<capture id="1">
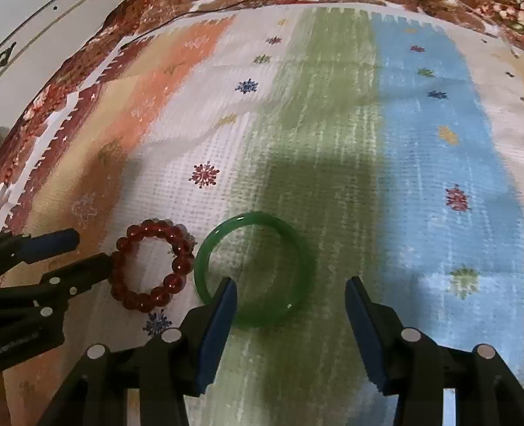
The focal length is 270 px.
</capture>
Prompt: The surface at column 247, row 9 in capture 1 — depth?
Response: 38.3 cm

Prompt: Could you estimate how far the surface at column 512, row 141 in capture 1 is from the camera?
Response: 15.8 cm

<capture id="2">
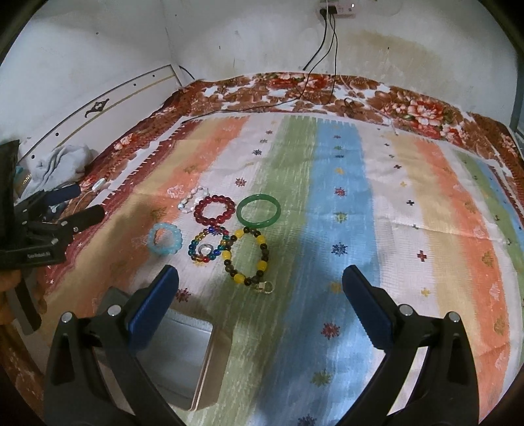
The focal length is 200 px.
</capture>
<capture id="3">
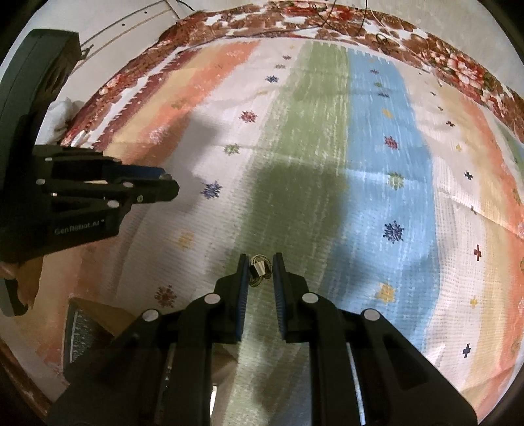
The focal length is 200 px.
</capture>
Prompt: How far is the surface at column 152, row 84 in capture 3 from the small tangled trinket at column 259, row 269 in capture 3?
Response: 50.4 cm

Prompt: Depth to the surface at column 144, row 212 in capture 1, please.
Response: 20.2 cm

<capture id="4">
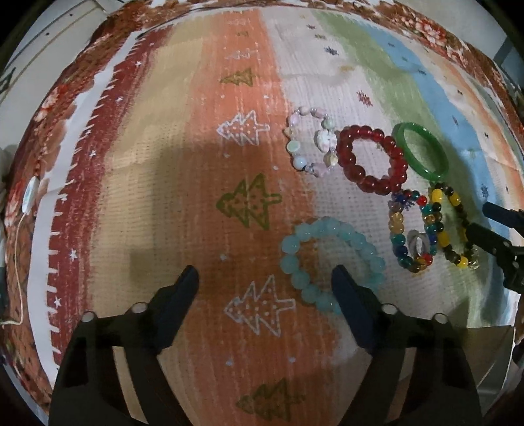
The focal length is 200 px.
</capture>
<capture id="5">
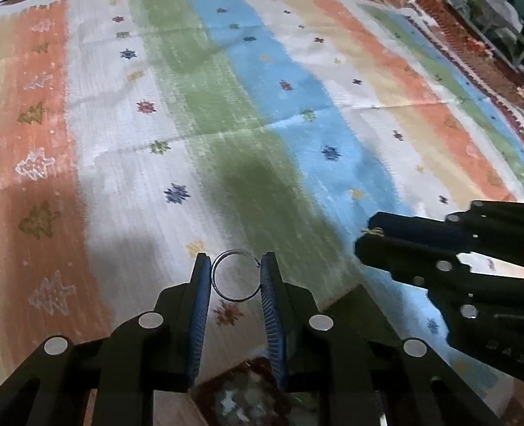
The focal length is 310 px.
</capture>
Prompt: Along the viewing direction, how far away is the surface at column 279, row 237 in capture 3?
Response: 17.6 cm

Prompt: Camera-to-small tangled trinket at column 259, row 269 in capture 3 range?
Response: 11.7 cm

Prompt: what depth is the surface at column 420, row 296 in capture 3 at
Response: 12.9 cm

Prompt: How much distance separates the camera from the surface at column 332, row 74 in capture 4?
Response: 18.3 cm

